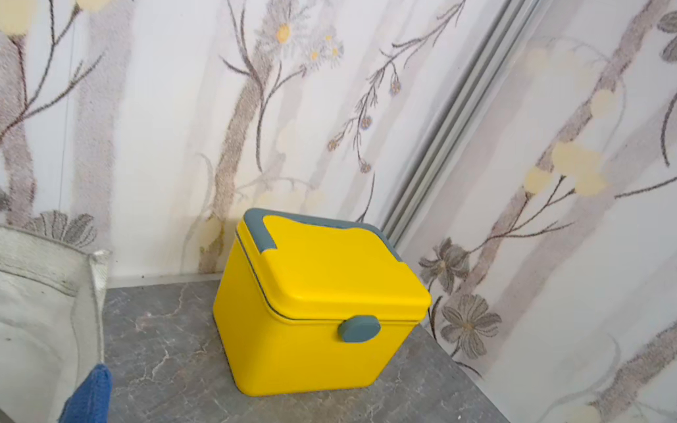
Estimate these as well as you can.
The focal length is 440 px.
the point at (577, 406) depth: 0.666m
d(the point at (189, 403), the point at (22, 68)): 0.339m
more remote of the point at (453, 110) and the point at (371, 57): the point at (453, 110)
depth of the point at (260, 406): 0.459m
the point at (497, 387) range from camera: 0.742m
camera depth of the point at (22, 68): 0.382m
